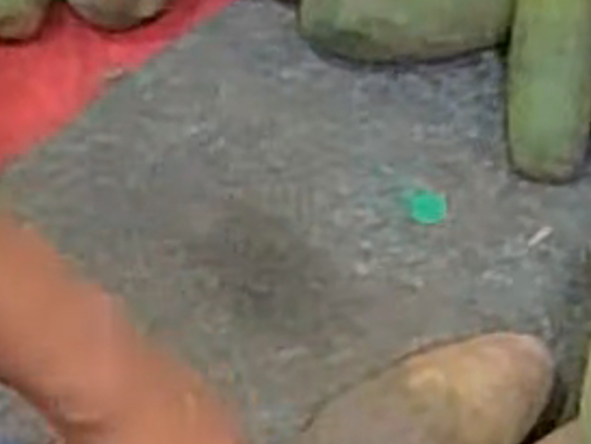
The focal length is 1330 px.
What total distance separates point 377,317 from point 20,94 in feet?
0.90

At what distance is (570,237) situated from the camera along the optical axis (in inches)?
29.24

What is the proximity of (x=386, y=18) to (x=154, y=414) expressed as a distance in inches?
13.65

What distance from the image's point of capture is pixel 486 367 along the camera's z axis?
65.3 cm

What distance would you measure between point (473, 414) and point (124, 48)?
343 mm

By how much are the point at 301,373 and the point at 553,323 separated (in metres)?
0.14

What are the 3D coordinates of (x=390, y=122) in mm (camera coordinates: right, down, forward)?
(57, -60, 807)

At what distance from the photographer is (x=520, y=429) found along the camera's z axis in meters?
0.66

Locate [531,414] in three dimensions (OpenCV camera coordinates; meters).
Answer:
(0.119, 0.097, 0.663)

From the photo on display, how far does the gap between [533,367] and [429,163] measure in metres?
0.17

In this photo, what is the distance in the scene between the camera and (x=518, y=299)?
0.74m

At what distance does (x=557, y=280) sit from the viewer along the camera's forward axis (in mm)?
736

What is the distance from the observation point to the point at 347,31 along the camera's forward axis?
31.17 inches

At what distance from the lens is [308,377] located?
2.369 feet

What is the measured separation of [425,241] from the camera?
29.93 inches

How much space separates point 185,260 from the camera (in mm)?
771

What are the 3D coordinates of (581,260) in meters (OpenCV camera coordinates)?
(0.160, 0.021, 0.735)

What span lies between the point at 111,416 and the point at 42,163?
13.18 inches
